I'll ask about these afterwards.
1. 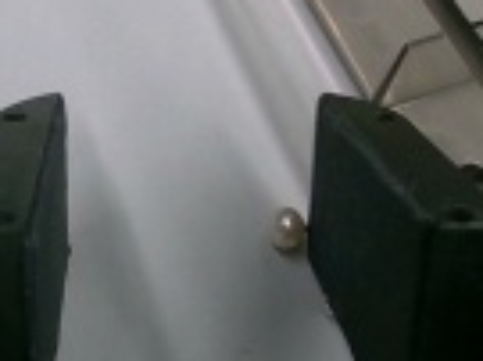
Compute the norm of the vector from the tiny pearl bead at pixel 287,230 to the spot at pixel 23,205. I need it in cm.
Roughly 5.5 cm in a straight line.

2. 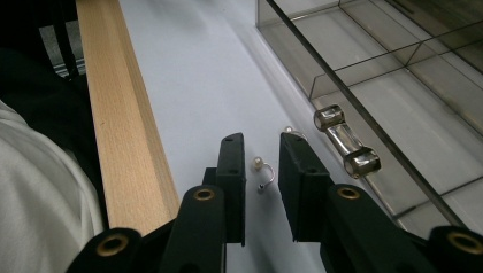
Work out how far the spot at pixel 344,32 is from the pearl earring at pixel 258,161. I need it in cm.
Around 11.9 cm, point to point.

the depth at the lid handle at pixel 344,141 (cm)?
Approximately 10.7 cm.

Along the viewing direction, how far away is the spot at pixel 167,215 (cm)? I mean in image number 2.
It's roughly 12.7 cm from the lens.

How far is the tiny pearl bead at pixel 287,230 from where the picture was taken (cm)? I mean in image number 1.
Its depth is about 11.5 cm.

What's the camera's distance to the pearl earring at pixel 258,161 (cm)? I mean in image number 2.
That's 12.2 cm.

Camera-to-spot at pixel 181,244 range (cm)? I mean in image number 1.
It's 11.2 cm away.

